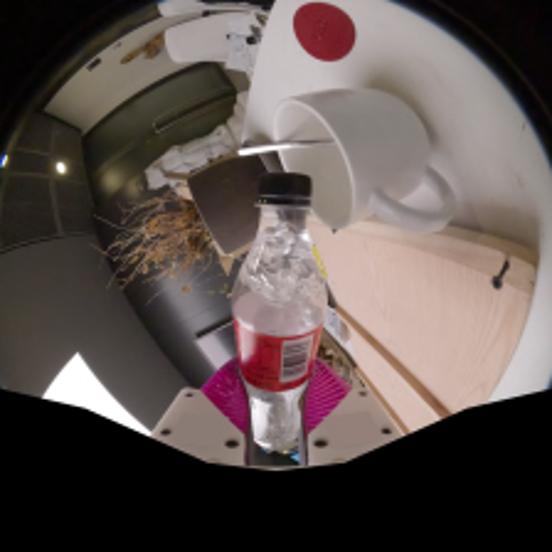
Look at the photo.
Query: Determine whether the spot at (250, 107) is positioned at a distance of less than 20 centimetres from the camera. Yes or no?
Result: No
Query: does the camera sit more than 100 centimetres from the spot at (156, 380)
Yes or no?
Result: Yes
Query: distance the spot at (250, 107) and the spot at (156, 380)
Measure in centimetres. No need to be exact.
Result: The Euclidean distance from the spot at (250, 107) to the spot at (156, 380) measures 294 centimetres.
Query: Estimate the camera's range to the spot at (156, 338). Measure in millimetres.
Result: Seen from the camera, the spot at (156, 338) lies at a depth of 2637 millimetres.
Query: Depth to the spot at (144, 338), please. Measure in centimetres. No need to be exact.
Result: The range from the camera to the spot at (144, 338) is 242 centimetres.
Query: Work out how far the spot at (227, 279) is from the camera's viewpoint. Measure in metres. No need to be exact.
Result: From where the picture was taken, the spot at (227, 279) is about 2.64 metres away.
